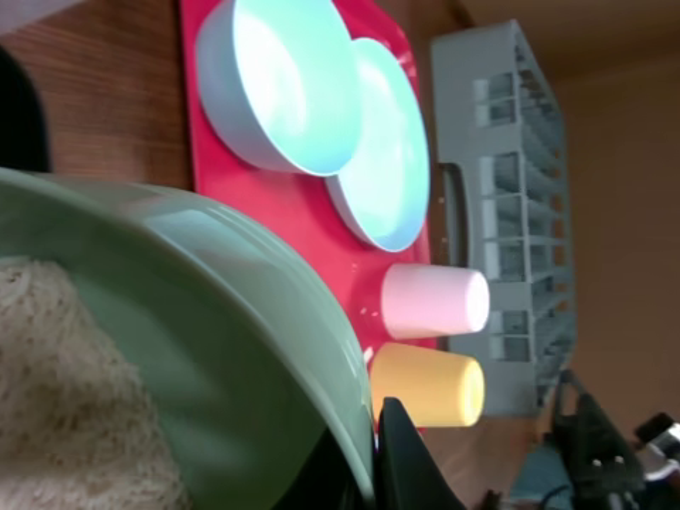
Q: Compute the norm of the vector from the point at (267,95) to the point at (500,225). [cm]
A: 34.1 cm.
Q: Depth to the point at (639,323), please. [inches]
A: 32.5 in.
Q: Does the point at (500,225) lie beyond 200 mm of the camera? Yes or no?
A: Yes.
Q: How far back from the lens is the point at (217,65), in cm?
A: 23.3 cm.
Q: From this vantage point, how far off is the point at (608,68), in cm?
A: 81.3 cm.
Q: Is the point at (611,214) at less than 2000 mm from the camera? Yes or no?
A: Yes.
